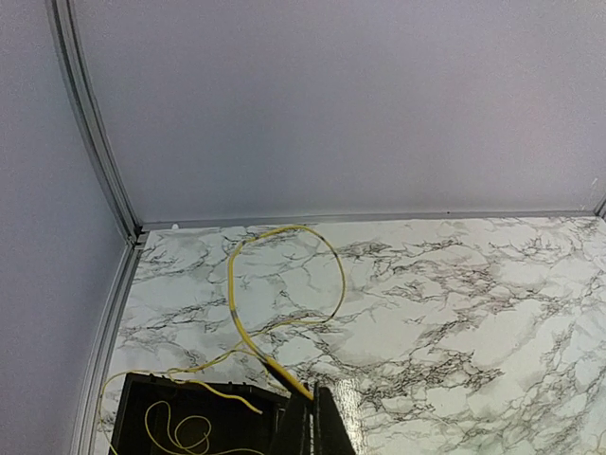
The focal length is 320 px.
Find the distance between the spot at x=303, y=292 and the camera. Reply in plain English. Its depth is about 46.6 centimeters.
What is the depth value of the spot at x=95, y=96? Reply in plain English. The spot at x=95, y=96 sits about 39.9 centimeters away.
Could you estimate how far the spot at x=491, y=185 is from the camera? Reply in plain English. 57.9 centimeters from the camera.
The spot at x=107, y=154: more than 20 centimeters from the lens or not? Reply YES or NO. YES.
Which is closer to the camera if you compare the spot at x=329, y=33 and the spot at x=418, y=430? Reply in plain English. The closer one is the spot at x=418, y=430.
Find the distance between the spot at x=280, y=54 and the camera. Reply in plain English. Roughly 39.8 centimeters.
